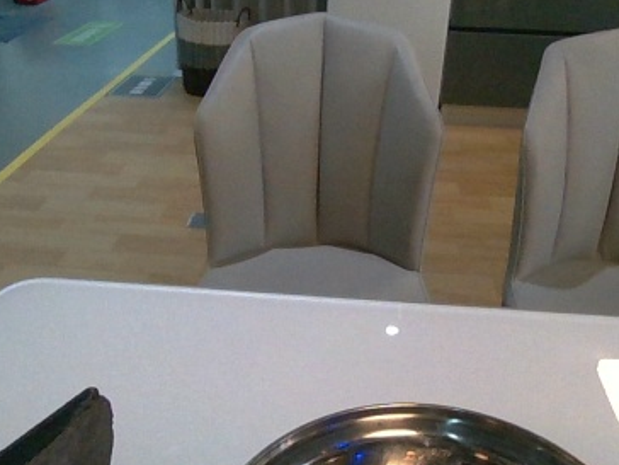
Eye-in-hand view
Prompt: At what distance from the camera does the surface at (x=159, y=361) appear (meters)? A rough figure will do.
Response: About 0.69 meters

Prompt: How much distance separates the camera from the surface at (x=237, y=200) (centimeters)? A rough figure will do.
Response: About 139 centimeters

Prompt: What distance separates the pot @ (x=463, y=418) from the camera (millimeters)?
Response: About 410 millimeters

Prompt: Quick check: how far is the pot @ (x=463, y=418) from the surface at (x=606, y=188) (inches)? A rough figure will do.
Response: About 41 inches

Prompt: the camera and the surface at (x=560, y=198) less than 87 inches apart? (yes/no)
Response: Yes

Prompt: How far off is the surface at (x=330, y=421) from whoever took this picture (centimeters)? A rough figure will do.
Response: About 40 centimeters

